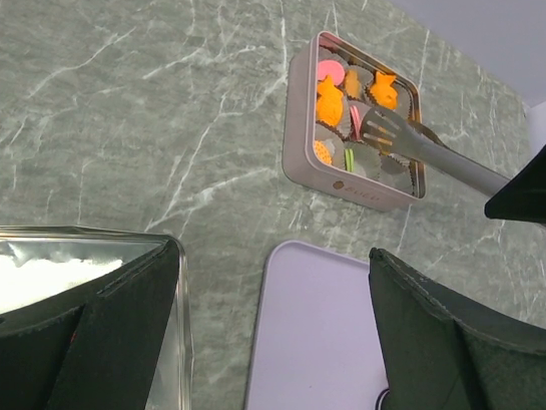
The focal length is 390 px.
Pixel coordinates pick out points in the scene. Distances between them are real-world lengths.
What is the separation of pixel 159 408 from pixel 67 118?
0.254 meters

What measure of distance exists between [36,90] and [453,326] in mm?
370

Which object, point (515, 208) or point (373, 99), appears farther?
point (373, 99)

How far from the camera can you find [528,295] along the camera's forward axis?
2.167 ft

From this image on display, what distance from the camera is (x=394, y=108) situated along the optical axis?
0.548 meters

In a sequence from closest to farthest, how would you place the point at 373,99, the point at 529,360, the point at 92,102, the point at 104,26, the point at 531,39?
1. the point at 529,360
2. the point at 92,102
3. the point at 104,26
4. the point at 373,99
5. the point at 531,39

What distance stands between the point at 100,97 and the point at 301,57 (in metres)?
0.240

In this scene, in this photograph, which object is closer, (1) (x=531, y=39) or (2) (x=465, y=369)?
(2) (x=465, y=369)

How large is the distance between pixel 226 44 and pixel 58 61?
7.18 inches

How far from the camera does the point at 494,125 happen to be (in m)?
0.762

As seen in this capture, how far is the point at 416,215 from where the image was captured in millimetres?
555

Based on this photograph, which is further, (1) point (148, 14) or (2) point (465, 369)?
(1) point (148, 14)

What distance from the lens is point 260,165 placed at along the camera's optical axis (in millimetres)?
436

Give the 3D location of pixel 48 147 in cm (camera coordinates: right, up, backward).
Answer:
(-18.5, 4.7, -32.8)

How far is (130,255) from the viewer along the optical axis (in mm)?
337

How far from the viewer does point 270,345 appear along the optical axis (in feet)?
1.248

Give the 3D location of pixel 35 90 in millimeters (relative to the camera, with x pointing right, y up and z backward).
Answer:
(-200, 96, -335)

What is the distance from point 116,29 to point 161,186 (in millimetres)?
164

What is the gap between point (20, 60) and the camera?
335 millimetres

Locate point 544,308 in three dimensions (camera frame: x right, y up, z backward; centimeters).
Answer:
(48.7, -18.5, -67.7)

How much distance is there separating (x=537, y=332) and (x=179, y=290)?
312mm

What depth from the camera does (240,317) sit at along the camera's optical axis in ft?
1.231

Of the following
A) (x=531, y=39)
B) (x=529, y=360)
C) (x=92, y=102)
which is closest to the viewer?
(x=529, y=360)
